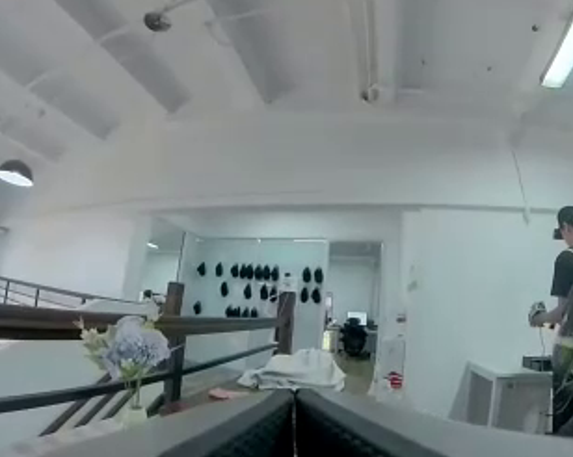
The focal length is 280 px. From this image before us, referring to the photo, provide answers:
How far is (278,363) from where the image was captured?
120.4 cm

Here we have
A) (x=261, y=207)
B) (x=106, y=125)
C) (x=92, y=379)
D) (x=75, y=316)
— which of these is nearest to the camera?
(x=75, y=316)

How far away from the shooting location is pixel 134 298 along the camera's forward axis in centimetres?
369.2

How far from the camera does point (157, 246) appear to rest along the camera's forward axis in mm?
5128

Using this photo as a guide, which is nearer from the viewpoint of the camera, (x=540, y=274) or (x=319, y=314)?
(x=540, y=274)

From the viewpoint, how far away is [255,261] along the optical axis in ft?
15.998

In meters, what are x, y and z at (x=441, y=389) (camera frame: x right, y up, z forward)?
(1.367, -1.391, 2.035)

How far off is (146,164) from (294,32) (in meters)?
2.562

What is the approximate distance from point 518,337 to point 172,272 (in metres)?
5.151

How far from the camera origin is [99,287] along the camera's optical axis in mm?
3563

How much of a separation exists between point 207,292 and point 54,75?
415.0cm

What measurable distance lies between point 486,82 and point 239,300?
4.683 m

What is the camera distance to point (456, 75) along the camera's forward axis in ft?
8.253

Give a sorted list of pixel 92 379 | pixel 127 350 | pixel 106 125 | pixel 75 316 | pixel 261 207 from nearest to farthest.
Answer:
pixel 127 350
pixel 75 316
pixel 92 379
pixel 261 207
pixel 106 125

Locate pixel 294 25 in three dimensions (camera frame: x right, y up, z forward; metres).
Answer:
(0.073, 1.968, 2.434)

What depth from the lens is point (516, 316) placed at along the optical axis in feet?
6.647

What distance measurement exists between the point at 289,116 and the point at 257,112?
43.4cm

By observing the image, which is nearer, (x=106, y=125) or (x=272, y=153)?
(x=272, y=153)

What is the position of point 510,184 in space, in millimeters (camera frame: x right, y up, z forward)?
(2184, 472, 2326)

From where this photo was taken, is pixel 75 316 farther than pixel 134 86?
No

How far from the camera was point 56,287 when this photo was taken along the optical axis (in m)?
3.798

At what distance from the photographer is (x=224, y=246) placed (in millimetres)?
5088

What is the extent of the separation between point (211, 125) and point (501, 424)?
426.1cm
